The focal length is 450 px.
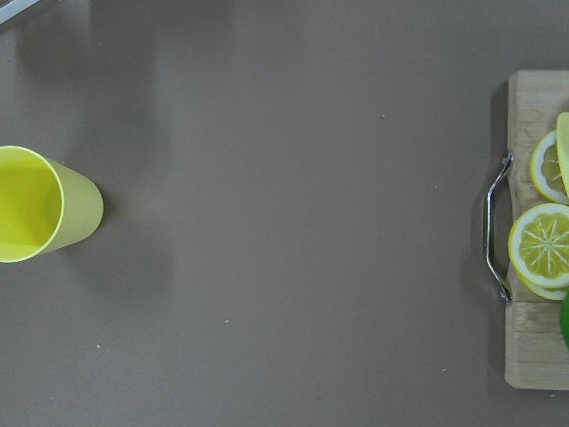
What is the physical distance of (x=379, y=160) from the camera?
0.352 metres

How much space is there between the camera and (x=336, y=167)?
0.353m

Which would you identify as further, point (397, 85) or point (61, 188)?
point (397, 85)

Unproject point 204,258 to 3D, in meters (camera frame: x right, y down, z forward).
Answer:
(-0.063, 0.035, 0.353)

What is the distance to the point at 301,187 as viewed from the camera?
0.353m

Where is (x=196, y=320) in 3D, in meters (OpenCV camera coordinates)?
(-0.068, 0.083, 0.351)

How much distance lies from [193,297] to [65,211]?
11.6 cm

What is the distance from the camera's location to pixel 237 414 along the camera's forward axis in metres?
0.345

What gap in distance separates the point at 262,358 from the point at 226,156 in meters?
0.158

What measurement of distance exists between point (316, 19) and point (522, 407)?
0.333 m

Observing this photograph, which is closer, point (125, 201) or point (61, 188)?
point (61, 188)

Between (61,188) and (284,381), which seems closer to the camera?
(61,188)

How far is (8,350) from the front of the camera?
0.356m

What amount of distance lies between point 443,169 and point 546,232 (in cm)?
8.2

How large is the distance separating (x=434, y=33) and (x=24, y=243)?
34.3cm

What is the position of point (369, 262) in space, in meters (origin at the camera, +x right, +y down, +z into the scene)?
(0.065, 0.037, 0.347)

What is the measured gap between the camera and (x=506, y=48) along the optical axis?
352 mm

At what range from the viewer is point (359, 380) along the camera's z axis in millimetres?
343

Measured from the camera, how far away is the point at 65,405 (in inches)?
13.82

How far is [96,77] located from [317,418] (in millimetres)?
319

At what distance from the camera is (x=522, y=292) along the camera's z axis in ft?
1.069
